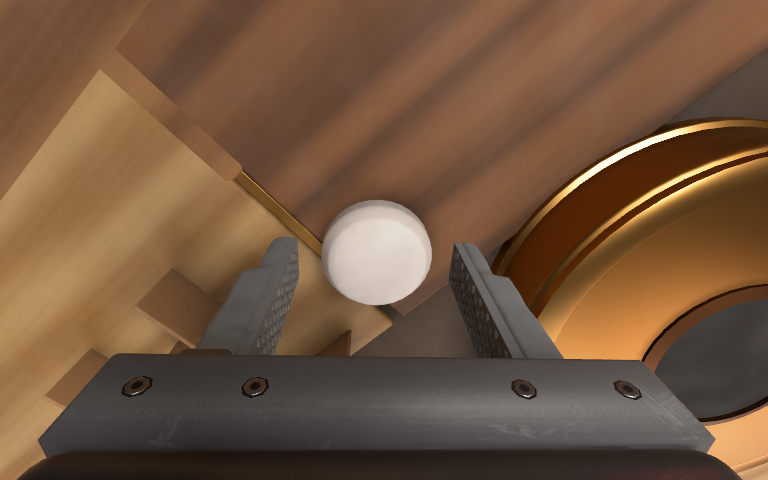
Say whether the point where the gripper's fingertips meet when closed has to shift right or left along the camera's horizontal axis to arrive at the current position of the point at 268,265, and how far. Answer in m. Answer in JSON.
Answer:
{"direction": "left", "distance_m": 0.038}

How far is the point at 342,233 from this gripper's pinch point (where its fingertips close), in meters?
0.054

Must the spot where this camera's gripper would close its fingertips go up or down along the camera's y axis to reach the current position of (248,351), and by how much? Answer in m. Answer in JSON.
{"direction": "down", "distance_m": 0.020}

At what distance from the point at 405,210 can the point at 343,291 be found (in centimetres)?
6.4

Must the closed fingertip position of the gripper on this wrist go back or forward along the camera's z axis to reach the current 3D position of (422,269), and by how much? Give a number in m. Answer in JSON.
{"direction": "forward", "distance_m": 0.061}

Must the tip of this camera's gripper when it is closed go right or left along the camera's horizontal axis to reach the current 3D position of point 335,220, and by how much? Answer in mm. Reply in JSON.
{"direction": "left", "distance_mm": 26}

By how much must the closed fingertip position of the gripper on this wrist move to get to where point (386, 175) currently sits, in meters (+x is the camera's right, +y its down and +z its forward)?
(0.005, -0.047, 0.055)

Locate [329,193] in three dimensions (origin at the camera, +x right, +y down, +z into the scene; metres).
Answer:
(-0.033, -0.028, 0.222)

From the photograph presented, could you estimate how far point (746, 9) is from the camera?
7.46 inches

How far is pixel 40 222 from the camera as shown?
8.71 inches

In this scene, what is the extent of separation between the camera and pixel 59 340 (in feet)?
0.849

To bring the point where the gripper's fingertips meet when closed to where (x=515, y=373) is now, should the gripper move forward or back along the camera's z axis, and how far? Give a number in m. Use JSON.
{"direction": "back", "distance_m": 0.090}

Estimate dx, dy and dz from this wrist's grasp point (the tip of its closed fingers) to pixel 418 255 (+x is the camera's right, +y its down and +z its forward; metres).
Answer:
(0.024, 0.001, 0.055)

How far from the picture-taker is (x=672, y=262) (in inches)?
7.42

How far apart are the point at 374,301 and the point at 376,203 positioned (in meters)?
0.062

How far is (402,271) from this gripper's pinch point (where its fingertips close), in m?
0.062

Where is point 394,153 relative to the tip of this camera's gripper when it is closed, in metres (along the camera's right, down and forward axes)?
(0.010, -0.059, 0.049)

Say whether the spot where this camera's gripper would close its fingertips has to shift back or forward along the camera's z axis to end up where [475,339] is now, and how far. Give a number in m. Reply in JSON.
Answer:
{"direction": "back", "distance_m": 0.036}

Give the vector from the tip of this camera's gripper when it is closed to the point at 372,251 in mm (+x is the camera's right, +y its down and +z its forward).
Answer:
(-3, -2, 53)

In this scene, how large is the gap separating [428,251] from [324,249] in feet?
0.208
